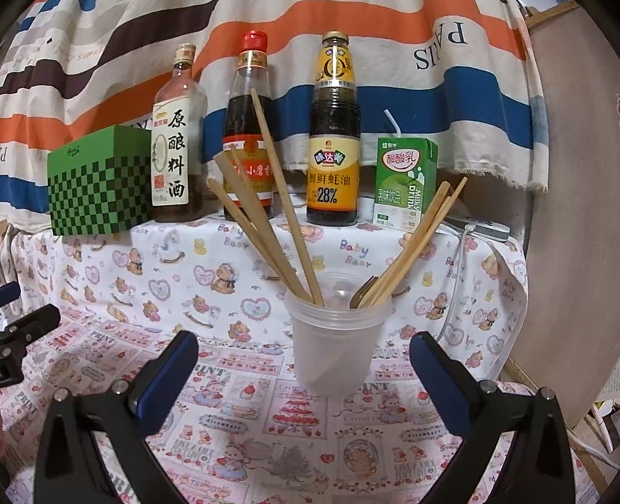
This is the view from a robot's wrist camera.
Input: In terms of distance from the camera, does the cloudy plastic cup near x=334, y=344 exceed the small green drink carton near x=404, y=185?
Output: No.
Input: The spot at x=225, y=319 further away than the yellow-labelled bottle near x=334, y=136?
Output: Yes.
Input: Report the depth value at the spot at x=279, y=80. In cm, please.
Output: 28.8cm.
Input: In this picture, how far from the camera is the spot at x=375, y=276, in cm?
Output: 26.7cm.
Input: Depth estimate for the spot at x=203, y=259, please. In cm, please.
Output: 26.7cm.
